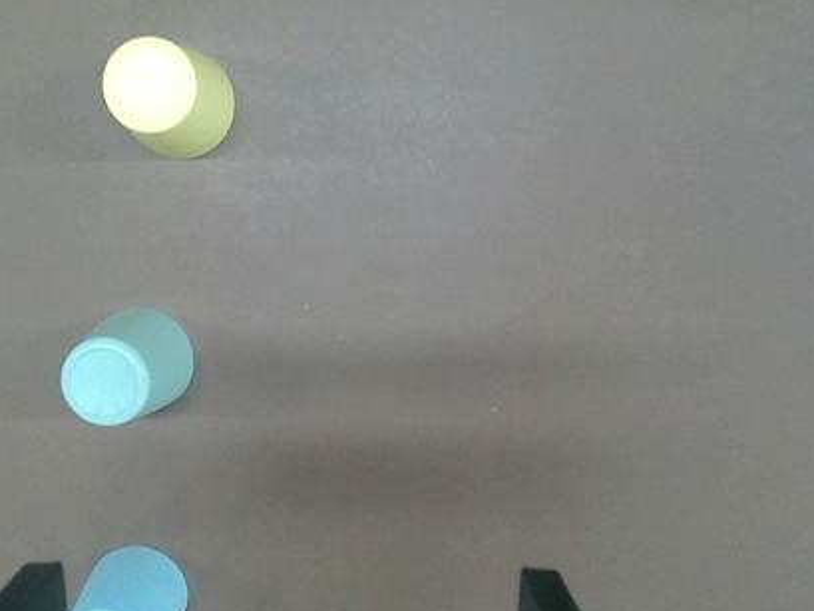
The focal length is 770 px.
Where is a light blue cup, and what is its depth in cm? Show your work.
Position in the image: (128, 371)
Edges: (91, 332), (164, 406)
Size in the image = sqrt((164 - 91)^2 + (406 - 332)^2) = 104 px
Physical size: about 6.8 cm
Distance from the camera = focal length * physical size / size in the image = 770 * 6.8 / 104 = 50.3 cm
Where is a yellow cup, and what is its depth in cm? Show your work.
Position in the image: (168, 92)
Edges: (143, 143), (190, 51)
Size in the image = sqrt((190 - 143)^2 + (143 - 51)^2) = 103 px
Physical size: about 6.3 cm
Distance from the camera = focal length * physical size / size in the image = 770 * 6.3 / 103 = 47.1 cm
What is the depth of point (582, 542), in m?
0.569
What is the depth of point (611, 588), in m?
0.572
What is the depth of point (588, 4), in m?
0.527
